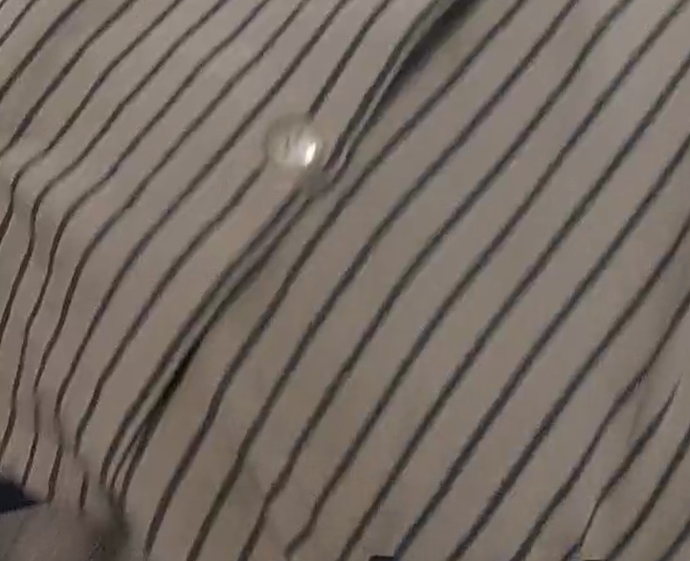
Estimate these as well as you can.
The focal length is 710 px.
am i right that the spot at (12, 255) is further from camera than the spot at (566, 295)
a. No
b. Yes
b.
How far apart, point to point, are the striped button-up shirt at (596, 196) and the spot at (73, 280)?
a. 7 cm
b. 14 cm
b.
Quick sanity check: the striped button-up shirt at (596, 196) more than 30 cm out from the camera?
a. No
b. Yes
a.
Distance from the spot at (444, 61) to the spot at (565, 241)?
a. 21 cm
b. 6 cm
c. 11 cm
b.
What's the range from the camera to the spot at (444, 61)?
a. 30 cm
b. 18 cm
b.
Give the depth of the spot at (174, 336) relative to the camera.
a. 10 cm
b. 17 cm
b.
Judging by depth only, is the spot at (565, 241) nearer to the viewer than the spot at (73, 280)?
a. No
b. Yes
b.
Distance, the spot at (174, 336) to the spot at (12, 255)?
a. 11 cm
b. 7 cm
b.
